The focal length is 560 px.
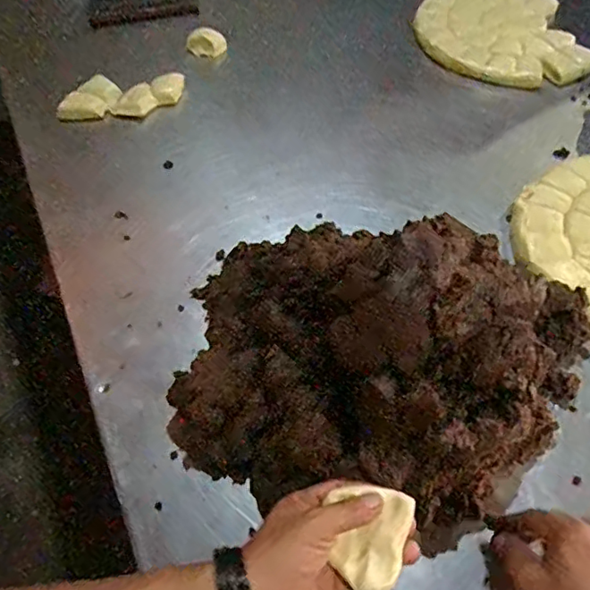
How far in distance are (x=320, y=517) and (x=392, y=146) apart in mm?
549

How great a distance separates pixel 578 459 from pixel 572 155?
44.3cm

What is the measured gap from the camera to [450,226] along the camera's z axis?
0.452m

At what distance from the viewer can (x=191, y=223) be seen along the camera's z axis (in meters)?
0.725

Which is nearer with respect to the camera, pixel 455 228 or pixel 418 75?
pixel 455 228

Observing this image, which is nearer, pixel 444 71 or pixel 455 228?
pixel 455 228

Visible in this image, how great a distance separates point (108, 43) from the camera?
35.02 inches

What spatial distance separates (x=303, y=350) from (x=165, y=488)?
0.182m

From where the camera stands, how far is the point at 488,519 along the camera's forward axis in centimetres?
48.9

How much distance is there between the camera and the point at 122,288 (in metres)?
0.675

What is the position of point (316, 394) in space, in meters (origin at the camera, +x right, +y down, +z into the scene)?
(0.019, 0.088, 0.490)

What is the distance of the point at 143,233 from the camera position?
71.4 centimetres

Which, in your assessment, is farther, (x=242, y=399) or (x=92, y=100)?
(x=92, y=100)

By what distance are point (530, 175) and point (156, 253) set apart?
513 mm

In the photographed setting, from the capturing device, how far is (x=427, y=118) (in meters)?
0.789

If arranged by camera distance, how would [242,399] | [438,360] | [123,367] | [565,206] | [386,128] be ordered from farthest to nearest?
[386,128] > [565,206] > [123,367] > [242,399] > [438,360]

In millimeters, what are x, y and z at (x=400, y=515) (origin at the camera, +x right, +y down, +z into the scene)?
(75, 156, 393)

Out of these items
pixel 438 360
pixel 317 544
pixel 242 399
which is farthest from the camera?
pixel 242 399

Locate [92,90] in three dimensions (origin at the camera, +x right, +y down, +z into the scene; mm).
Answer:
(-315, -317, 863)

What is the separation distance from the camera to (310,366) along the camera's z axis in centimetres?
50.1

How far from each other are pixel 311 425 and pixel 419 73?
1.928 ft

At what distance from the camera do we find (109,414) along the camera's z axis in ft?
1.901

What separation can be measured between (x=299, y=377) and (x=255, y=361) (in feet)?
0.159
